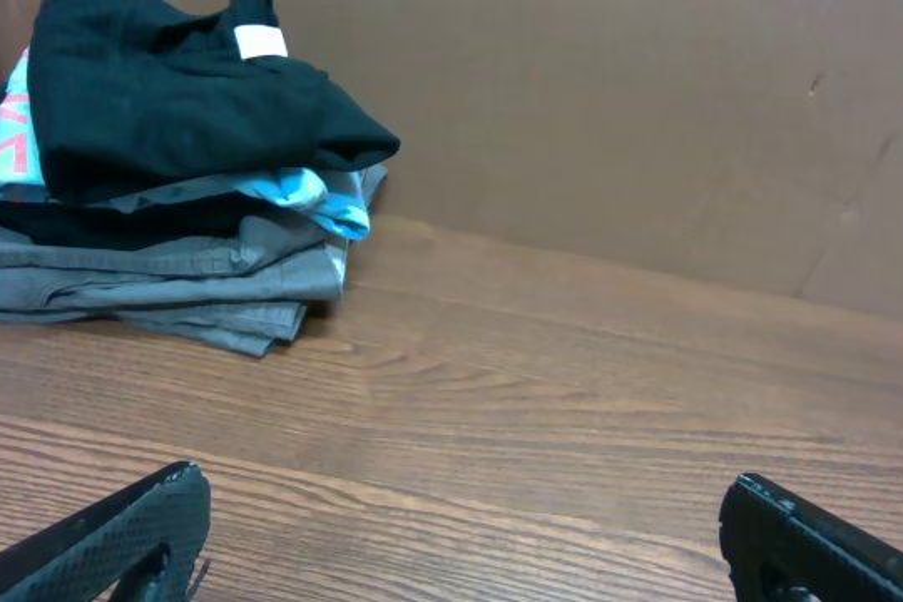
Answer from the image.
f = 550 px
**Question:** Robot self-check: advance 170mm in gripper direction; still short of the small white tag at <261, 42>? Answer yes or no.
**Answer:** yes

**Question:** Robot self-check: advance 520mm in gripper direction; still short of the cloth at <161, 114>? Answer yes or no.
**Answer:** no

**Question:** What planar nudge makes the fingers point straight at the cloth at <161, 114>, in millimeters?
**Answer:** 181mm to the left, then 32mm up

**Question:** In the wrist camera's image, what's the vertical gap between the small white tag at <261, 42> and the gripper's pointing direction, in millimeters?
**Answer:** 69mm up

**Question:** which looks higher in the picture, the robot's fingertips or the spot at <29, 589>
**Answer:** the robot's fingertips

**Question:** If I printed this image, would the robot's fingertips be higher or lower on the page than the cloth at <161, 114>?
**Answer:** lower

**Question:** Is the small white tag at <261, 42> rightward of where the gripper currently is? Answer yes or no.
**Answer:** no

